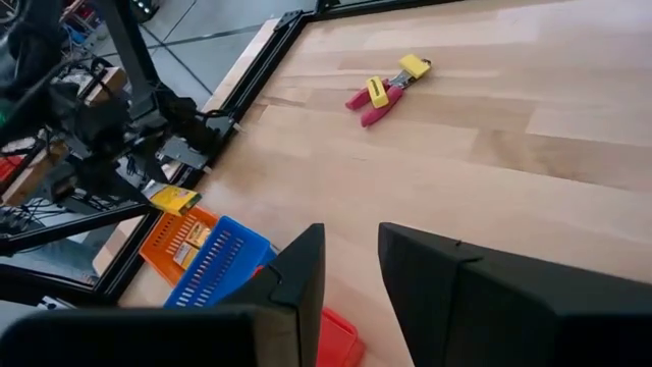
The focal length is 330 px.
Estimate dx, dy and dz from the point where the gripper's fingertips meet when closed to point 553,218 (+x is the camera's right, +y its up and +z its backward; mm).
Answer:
(203, -16, -197)

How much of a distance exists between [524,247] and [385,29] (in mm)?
449

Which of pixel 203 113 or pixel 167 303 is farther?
pixel 203 113

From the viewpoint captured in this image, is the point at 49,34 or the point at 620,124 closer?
the point at 620,124

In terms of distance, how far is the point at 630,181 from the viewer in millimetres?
290

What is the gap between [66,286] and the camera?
0.55 metres

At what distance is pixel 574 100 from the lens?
0.35 m

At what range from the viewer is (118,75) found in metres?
1.58

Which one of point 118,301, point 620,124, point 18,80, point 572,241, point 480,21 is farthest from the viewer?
point 118,301

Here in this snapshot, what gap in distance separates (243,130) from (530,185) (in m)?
0.52

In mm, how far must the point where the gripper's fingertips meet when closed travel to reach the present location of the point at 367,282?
279

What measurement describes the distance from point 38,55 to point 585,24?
0.68 m

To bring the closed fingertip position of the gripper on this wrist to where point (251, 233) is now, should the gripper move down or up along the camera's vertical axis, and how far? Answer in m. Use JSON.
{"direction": "down", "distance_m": 0.048}

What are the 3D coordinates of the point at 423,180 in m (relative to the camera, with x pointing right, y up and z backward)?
(0.119, 0.001, -0.399)

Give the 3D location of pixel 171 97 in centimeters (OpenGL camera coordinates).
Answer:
(-27.1, 15.0, -58.6)

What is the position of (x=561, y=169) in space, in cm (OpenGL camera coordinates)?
(23.4, 1.2, -32.4)

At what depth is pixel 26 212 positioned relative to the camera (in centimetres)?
152.2

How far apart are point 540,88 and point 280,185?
1.214ft

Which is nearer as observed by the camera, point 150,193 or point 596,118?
point 596,118

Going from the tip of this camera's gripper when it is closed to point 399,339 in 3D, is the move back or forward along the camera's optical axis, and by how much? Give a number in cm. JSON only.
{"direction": "forward", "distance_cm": 21.3}

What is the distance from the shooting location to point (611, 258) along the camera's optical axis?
0.886 feet

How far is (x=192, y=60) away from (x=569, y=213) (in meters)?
3.82

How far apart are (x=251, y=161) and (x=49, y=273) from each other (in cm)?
39.6

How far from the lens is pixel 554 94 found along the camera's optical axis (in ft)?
1.21

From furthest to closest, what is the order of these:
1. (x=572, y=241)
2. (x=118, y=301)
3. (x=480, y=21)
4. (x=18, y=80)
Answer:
(x=118, y=301), (x=480, y=21), (x=18, y=80), (x=572, y=241)

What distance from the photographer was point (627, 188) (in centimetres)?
28.9

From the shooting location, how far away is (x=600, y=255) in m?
0.28
